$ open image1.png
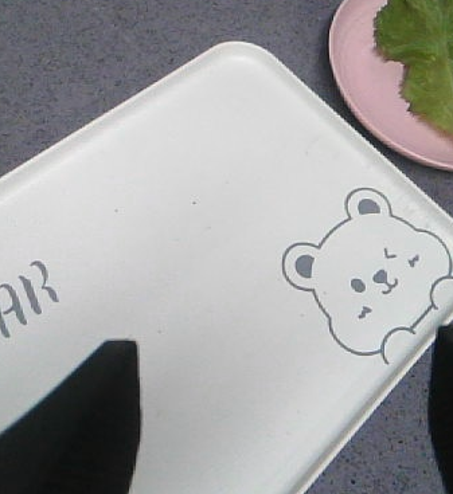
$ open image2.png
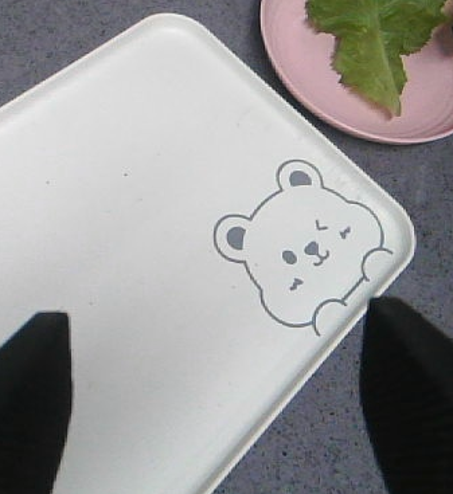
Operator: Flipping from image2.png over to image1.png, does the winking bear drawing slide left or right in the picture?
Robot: right
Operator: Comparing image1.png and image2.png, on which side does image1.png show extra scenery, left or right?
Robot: left
